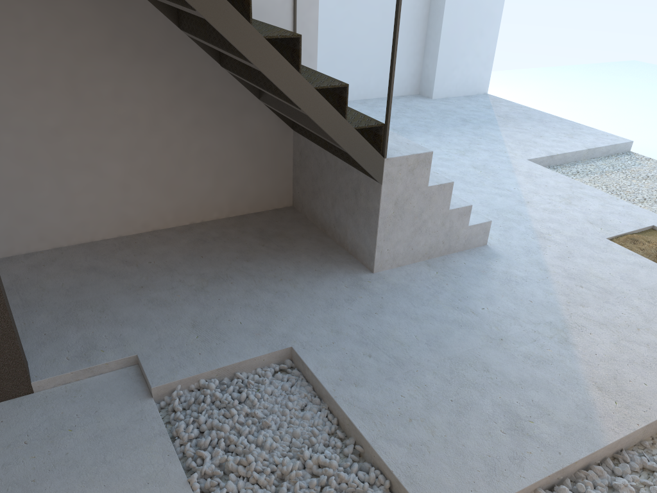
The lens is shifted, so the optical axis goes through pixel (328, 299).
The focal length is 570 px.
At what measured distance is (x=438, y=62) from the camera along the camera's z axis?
7259mm

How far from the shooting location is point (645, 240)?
4063 mm

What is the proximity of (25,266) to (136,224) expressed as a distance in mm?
731

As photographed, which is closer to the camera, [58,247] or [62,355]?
[62,355]

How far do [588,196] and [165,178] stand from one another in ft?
11.3

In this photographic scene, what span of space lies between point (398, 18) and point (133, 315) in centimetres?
202

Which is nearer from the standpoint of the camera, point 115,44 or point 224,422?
point 224,422

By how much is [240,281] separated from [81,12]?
5.54ft

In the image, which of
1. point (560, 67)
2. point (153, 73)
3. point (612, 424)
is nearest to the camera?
point (612, 424)

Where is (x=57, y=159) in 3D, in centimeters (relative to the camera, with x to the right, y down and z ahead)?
(-162, -84, 338)

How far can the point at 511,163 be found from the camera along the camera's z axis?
17.8ft

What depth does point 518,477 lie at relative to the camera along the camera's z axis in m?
2.21

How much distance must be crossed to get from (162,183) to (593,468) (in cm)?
300

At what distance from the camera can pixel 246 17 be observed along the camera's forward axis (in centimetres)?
247

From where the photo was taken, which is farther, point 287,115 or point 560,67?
point 560,67

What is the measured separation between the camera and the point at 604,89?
12109 millimetres

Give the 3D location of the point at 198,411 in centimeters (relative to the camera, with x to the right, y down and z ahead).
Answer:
(-58, 50, 255)

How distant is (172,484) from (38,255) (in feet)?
6.78

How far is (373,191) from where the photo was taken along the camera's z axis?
10.8ft

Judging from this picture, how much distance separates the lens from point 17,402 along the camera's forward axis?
253cm

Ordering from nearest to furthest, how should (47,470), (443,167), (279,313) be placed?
(47,470) → (279,313) → (443,167)

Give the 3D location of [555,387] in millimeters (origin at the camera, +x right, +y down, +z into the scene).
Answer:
(1072, 413, 2678)

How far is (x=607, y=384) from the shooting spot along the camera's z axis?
2710 millimetres
